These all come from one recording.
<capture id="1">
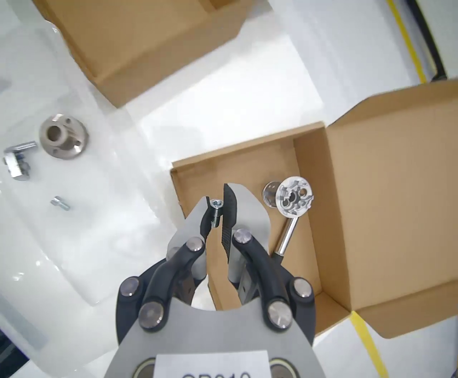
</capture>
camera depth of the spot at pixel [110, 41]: 21.8 cm
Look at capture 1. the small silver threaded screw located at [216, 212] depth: 11.8 cm
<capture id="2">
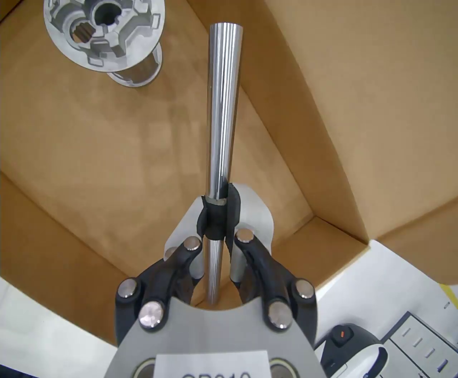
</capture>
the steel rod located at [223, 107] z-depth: 9.2 cm
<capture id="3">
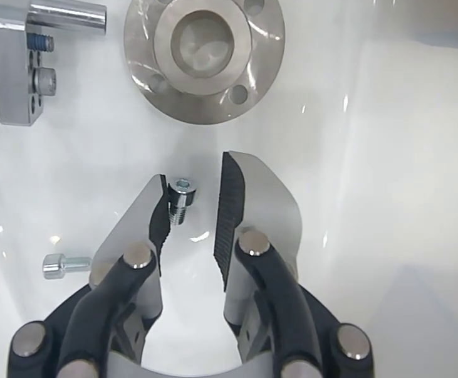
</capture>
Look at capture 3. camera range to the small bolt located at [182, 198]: 12.8 cm
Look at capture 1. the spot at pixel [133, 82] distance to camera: 19.7 cm
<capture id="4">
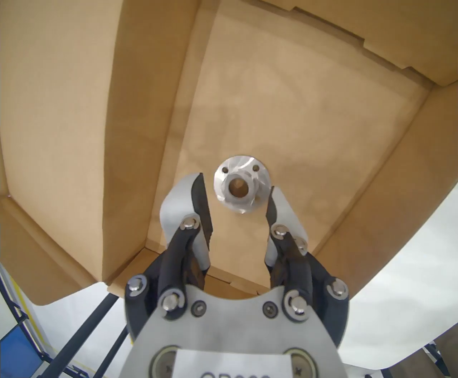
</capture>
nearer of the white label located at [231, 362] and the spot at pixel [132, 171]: the white label located at [231, 362]
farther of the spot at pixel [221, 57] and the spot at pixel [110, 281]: the spot at pixel [110, 281]
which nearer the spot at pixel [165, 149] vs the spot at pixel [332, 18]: the spot at pixel [332, 18]
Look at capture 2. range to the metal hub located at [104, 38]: 7.8 cm
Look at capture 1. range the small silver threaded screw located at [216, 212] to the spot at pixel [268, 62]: 28.6 cm
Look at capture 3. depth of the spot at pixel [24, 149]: 13.1 cm
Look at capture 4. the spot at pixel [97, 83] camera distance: 10.2 cm
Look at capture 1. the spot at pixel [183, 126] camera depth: 25.3 cm
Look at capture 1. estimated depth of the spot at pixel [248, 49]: 26.5 cm
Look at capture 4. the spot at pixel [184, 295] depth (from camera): 6.1 cm
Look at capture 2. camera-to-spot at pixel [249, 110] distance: 15.7 cm
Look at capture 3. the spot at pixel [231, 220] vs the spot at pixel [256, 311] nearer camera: the spot at pixel [256, 311]
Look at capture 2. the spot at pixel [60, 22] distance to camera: 7.2 cm
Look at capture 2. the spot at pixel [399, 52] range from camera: 8.9 cm
